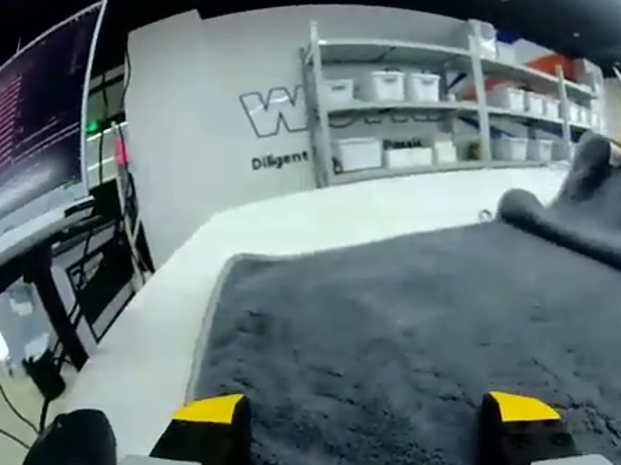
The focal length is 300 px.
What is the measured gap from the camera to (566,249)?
0.754 feet

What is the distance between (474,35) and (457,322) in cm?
319.2

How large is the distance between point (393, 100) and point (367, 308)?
231.7cm

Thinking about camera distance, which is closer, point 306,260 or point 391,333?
point 391,333

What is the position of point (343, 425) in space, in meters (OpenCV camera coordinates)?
(0.012, 0.087, 0.112)

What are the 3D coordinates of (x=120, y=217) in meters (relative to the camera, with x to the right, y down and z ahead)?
(-1.705, -0.186, 2.229)

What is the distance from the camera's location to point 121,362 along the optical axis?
194 millimetres

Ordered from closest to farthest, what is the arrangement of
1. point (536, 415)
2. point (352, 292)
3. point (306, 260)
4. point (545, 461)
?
point (545, 461), point (536, 415), point (352, 292), point (306, 260)

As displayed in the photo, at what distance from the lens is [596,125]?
8.683ft

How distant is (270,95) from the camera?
2.582 m

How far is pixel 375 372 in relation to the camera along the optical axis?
5.62 inches

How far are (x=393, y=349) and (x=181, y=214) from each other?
2.788 metres

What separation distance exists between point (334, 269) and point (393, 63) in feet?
9.865

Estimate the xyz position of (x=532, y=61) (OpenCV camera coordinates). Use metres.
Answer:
(3.020, -2.677, 2.849)

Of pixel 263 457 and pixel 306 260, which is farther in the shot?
pixel 306 260

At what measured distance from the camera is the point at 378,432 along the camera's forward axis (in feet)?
0.342

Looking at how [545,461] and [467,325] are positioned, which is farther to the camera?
[467,325]

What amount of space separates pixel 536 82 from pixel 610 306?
4.036 metres

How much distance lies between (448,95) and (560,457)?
10.627 feet

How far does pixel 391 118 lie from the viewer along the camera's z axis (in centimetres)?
281.5

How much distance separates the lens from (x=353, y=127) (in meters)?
2.781

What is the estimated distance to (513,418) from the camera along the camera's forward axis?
6.9 centimetres

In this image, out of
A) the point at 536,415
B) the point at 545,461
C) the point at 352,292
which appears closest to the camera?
the point at 545,461
